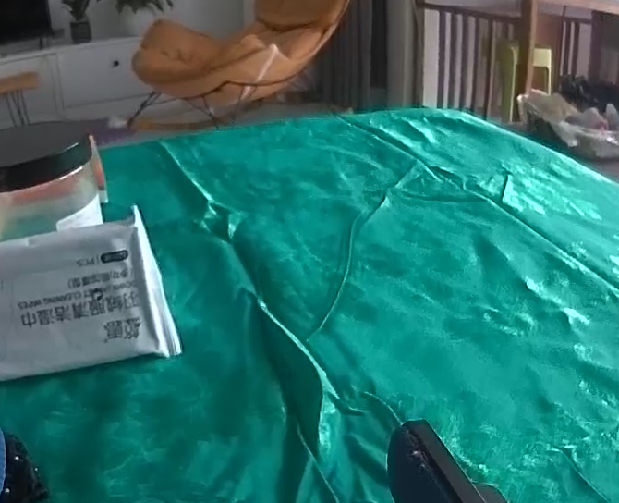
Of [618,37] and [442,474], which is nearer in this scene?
[442,474]

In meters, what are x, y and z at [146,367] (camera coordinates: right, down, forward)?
(-0.089, 0.064, 0.302)

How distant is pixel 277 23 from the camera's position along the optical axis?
7.760ft

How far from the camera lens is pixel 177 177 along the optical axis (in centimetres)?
55.5

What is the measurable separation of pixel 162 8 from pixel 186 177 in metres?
2.569

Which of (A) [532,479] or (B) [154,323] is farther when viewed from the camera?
(B) [154,323]

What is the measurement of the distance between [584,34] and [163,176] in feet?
10.203

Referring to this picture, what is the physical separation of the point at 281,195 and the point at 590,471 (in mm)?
362

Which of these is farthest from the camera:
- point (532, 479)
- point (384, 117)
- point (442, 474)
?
point (384, 117)

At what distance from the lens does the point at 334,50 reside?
2.743m

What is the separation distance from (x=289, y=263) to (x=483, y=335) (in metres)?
0.146

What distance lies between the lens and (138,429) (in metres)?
0.260

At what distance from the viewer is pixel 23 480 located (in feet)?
0.697

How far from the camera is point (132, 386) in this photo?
28.7 centimetres

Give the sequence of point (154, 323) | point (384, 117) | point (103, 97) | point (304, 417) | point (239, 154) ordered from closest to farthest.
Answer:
1. point (304, 417)
2. point (154, 323)
3. point (239, 154)
4. point (384, 117)
5. point (103, 97)

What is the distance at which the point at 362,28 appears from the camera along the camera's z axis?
101.20 inches

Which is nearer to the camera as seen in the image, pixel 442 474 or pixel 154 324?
pixel 442 474

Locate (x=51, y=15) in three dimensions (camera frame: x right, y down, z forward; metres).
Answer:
(-1.281, -1.249, 2.556)

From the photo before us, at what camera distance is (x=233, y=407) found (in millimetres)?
278

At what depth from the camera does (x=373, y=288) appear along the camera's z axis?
383 millimetres

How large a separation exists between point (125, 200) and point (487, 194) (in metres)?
0.342

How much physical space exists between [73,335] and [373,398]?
6.42 inches

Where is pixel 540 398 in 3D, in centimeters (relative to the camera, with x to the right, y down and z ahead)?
(12.9, 7.7, 28.7)
